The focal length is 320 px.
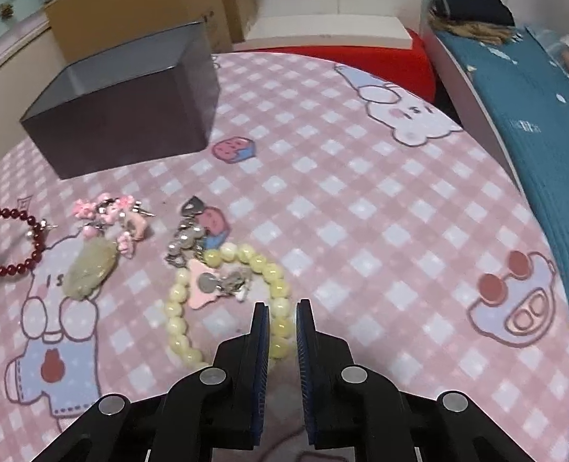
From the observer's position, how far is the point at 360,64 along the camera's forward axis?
108.5 centimetres

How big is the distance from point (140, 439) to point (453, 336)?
0.433ft

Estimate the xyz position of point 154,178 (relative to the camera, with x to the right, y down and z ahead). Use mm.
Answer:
(-91, -37, 212)

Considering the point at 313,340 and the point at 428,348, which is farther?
the point at 428,348

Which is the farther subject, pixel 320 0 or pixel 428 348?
pixel 320 0

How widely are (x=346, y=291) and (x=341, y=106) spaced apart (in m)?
0.152

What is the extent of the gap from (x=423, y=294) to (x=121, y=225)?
0.180m

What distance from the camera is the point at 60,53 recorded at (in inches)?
28.93

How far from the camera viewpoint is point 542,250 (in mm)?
146

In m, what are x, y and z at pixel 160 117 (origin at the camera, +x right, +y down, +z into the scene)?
(-0.081, -0.076, 0.194)

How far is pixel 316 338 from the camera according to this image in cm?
9.4

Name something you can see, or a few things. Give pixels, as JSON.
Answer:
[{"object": "yellow bracelet", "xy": [227, 303]}]

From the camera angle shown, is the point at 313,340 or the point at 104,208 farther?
the point at 104,208

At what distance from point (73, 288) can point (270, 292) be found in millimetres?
117

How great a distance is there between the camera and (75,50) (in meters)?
0.724

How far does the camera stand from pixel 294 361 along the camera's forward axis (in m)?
0.134

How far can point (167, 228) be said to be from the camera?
0.604ft

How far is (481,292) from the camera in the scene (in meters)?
0.140
